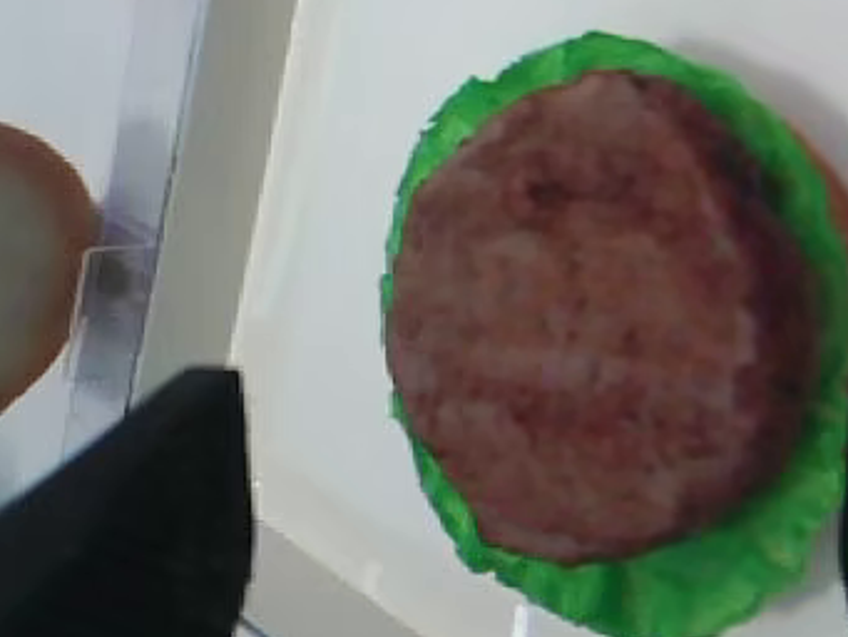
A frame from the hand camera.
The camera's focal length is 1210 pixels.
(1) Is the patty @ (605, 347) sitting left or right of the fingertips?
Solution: right
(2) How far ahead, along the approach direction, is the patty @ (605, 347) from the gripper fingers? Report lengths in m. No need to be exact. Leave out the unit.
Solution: 0.09
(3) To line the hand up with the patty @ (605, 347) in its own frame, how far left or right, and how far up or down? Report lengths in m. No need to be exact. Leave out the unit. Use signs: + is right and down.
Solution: (0.01, 0.04)
